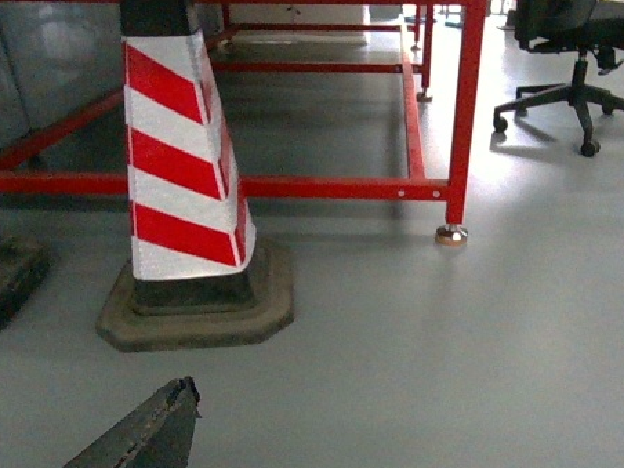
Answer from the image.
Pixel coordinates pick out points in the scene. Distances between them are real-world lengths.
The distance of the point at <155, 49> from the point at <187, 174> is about 20 cm.
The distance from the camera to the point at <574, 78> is 202 cm.
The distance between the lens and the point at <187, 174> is 99 cm.
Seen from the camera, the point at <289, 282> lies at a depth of 116 cm.
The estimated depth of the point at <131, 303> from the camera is 110 cm.
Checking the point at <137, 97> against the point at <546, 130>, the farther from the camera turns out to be the point at <546, 130>.
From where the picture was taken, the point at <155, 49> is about 92 cm away.
